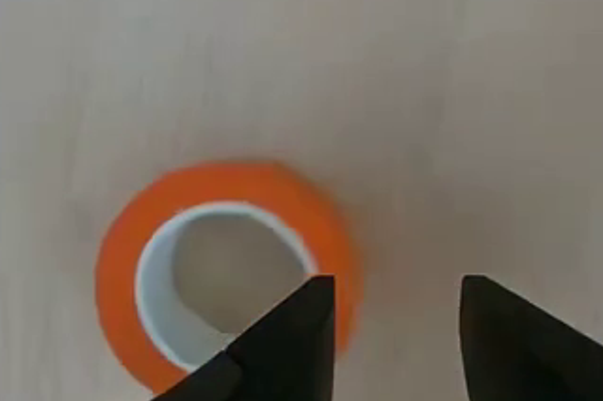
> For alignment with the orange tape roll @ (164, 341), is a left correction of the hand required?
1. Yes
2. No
1.
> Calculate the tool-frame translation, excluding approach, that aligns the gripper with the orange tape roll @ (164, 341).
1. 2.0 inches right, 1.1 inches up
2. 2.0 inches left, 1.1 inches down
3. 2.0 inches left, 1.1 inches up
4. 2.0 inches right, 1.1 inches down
2.
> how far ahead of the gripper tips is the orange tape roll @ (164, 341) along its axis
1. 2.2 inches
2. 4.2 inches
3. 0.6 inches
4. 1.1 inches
4.
